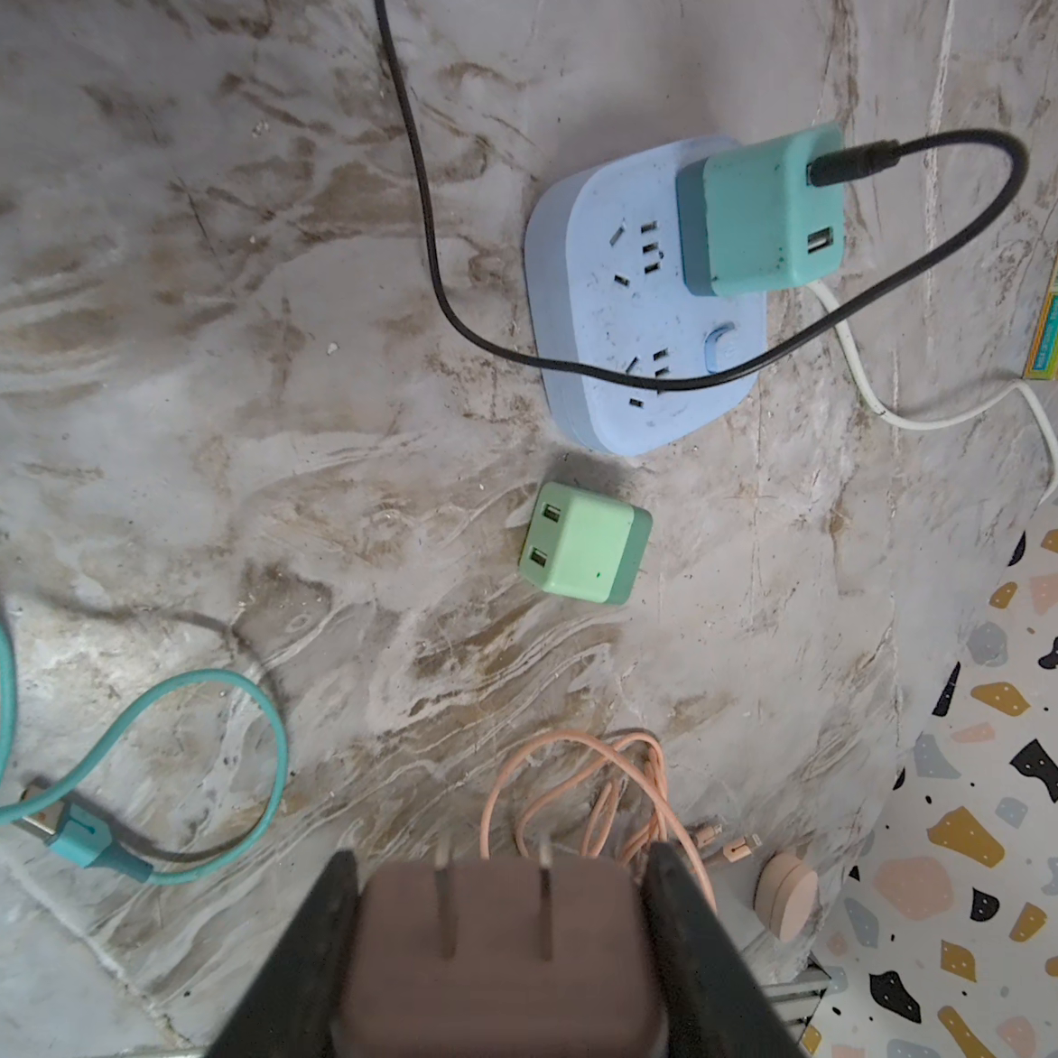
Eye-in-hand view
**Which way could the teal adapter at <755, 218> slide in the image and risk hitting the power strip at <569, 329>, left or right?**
left

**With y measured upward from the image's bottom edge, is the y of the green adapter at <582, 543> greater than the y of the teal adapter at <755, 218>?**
no

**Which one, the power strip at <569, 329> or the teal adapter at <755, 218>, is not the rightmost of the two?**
the power strip

